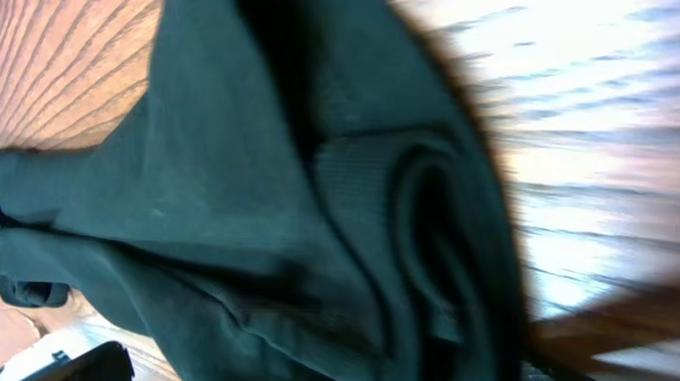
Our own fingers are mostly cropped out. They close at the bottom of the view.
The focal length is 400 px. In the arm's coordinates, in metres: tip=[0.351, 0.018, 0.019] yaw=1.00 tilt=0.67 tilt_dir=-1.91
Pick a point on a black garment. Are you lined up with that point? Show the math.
Black garment: at (273, 228)
Spot straight below the gripper: (362, 315)
Gap right in the image ≈ -0.033 m
Gap up in the image ≈ 0.014 m
Image right, in the arm's axes = (cos(yaw), sin(yaw)) = (cos(1.00), sin(1.00)) = (0.540, 0.841)
Image up, in the arm's axes = (-sin(yaw), cos(yaw)) = (-0.841, 0.540)
Move = gap right · image right + gap up · image up = -0.033 · (0.540, 0.841) + 0.014 · (-0.841, 0.540) = (-0.030, -0.020) m
Target = tip + move = (0.351, 0.018) + (-0.030, -0.020) = (0.321, -0.002) m
Distance to move = √((-0.030)² + (-0.020)²) = 0.036 m
Lined up (within 0.02 m)? 0.036 ≥ 0.02, so no
